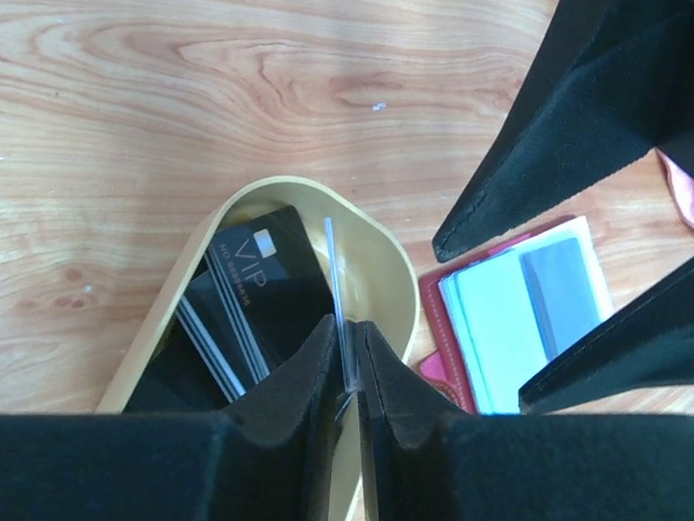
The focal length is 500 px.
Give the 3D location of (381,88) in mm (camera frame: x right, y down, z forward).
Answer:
(20, -99, 287)

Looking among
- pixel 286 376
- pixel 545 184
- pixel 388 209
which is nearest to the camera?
pixel 286 376

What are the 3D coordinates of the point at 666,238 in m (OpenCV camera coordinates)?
(0.286, -0.020, 0.441)

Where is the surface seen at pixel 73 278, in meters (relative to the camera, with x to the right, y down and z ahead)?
(-0.106, 0.007, 0.193)

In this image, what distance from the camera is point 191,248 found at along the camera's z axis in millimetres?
192

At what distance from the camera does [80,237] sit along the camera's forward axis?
19.6cm

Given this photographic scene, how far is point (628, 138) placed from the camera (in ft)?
0.472

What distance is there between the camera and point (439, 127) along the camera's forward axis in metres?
0.307

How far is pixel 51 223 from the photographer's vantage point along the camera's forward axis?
191 millimetres

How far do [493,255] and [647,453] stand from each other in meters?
0.289

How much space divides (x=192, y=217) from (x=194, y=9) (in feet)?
0.324

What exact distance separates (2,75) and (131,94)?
0.149 feet

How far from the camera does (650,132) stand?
146 millimetres

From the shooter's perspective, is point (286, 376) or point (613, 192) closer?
point (286, 376)

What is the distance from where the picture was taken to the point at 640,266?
41.2cm

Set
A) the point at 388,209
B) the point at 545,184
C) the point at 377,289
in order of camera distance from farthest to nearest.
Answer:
the point at 388,209
the point at 377,289
the point at 545,184

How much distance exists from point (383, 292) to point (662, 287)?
14.7cm

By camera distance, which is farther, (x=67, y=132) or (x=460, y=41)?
(x=460, y=41)

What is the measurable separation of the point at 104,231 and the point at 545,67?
17.0 cm

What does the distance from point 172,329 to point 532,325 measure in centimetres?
22.4

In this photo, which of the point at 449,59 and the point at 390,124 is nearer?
the point at 390,124

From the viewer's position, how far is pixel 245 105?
0.789ft

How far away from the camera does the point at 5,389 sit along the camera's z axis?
0.177 meters
